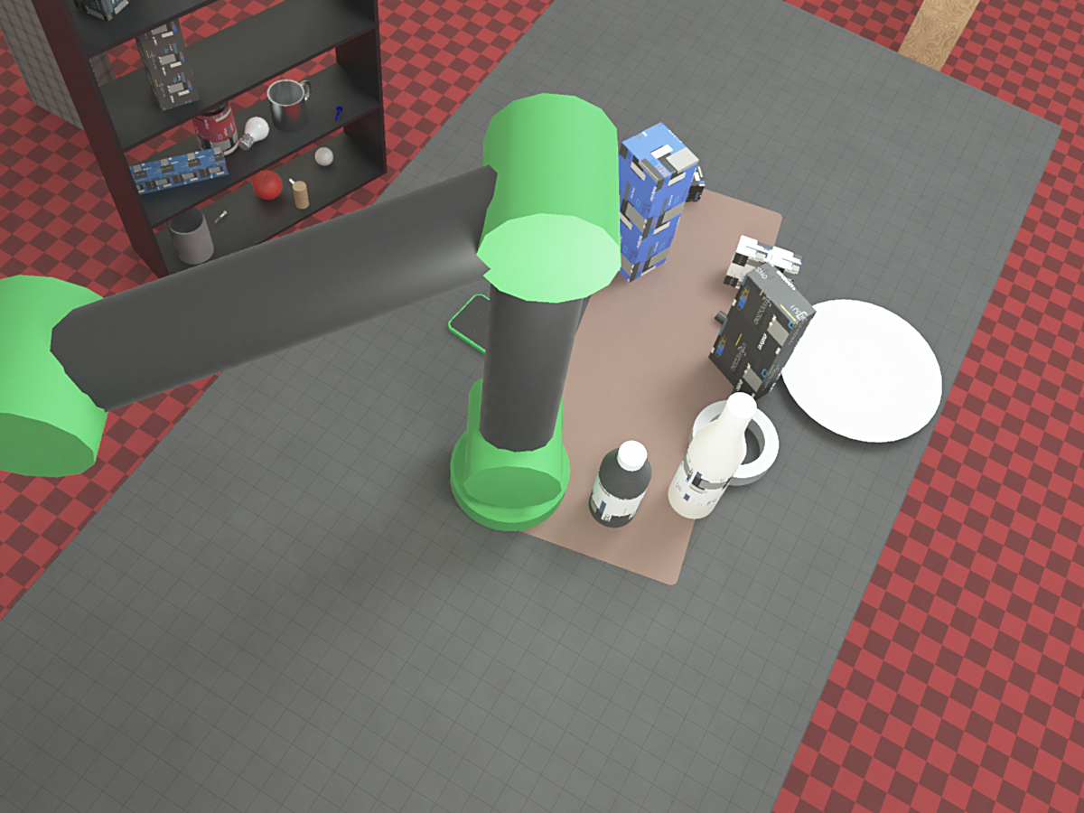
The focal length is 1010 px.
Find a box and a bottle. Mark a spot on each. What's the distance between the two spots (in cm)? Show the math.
Box: pixel (761, 331), depth ≈ 122.3 cm
Bottle: pixel (712, 460), depth ≈ 111.3 cm
Offset in the image plane ≈ 16.9 cm
Depth offset = 122.3 − 111.3 = 11.0 cm
Total distance = √(offset in the image plane² + depth offset²) = √(16.9² + 11.0²) = 20.2 cm
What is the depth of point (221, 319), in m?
0.752
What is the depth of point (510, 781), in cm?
107.2
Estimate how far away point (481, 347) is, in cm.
132.1
